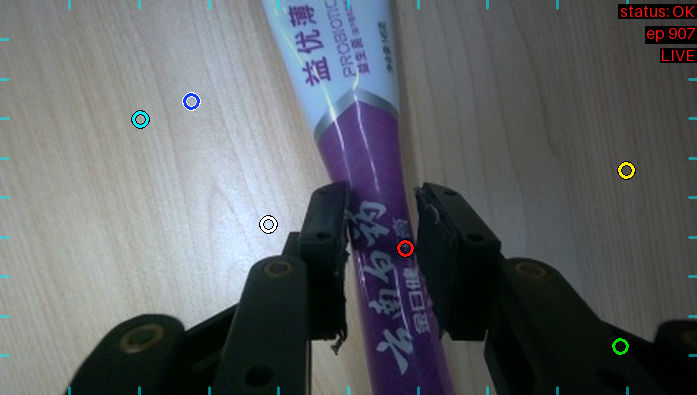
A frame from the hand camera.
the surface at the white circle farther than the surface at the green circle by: 85 millimeters
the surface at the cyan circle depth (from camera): 133 millimeters
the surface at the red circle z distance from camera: 90 millimeters
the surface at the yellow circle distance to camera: 134 millimeters
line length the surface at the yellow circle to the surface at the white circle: 138 millimeters
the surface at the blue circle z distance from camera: 132 millimeters
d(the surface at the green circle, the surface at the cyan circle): 152 millimeters
